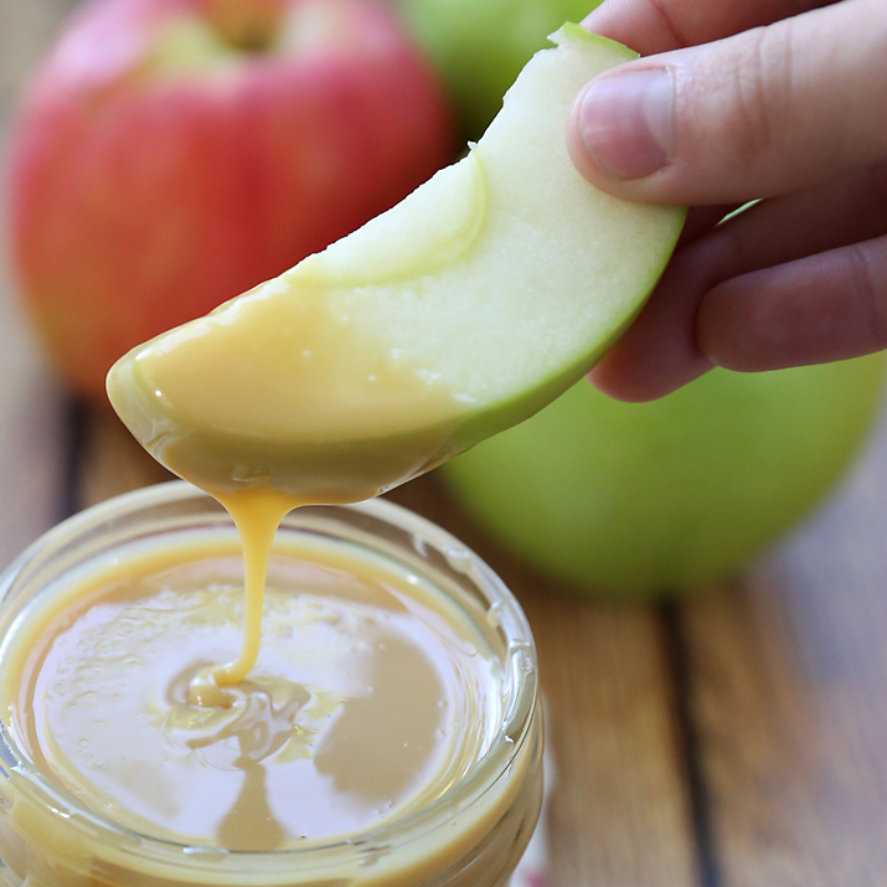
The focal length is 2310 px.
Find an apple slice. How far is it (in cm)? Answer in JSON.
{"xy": [411, 318], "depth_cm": 26.2}
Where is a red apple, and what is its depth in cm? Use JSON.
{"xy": [205, 143], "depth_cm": 41.0}
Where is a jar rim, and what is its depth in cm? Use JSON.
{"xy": [215, 859], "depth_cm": 25.4}
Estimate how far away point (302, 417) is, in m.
0.26
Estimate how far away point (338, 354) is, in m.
0.26
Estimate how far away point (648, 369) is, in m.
0.33
